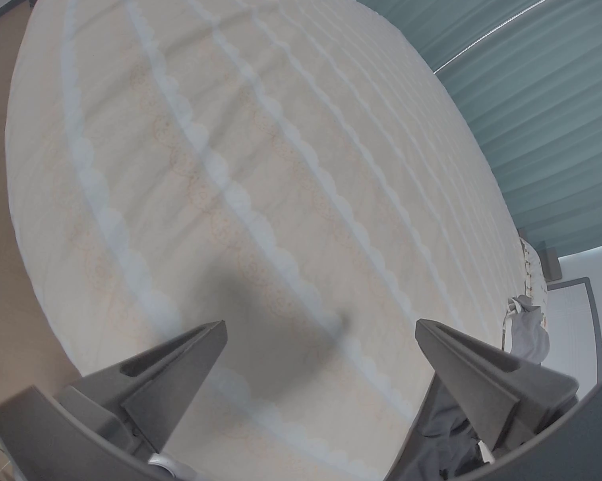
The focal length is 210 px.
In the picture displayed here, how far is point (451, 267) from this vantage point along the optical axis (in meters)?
0.260

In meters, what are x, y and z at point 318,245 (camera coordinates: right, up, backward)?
(0.014, -0.004, -0.157)

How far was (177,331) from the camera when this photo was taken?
10.1 cm

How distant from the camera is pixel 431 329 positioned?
2.99 inches

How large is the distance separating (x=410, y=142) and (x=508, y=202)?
1.543 metres

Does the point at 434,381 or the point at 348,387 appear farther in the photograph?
the point at 434,381

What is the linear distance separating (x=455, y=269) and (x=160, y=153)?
0.378 meters

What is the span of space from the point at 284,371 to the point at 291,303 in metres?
0.045

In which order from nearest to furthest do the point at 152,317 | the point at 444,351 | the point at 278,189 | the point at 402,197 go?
the point at 444,351
the point at 152,317
the point at 278,189
the point at 402,197

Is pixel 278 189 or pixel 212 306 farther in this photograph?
pixel 278 189

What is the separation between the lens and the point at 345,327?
153 millimetres

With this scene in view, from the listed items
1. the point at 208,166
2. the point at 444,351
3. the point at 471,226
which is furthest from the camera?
the point at 471,226

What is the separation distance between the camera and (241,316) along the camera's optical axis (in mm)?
120

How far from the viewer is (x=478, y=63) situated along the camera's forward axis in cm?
69.8

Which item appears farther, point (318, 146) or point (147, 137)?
point (318, 146)

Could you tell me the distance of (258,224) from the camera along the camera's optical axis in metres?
0.138

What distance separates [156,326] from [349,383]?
140mm

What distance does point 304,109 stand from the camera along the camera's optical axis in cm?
18.1

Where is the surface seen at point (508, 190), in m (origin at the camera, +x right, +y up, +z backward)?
(1.462, 0.329, -1.007)

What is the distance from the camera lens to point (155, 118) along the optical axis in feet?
0.376

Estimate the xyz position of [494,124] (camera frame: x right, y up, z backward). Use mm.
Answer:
(1239, 735, -852)

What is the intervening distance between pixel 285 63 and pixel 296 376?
0.296 m

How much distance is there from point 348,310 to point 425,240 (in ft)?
0.506
